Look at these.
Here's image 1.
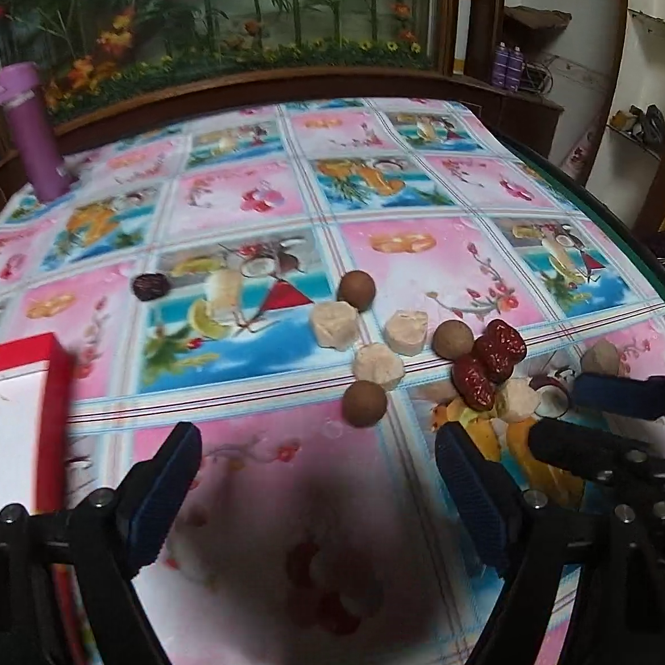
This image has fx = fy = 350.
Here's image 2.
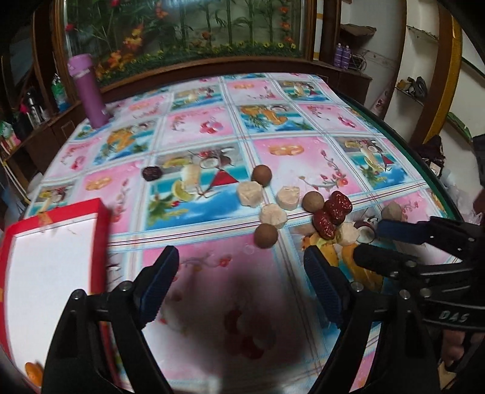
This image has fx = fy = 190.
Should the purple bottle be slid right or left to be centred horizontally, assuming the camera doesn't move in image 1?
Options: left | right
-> right
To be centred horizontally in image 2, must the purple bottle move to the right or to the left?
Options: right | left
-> right
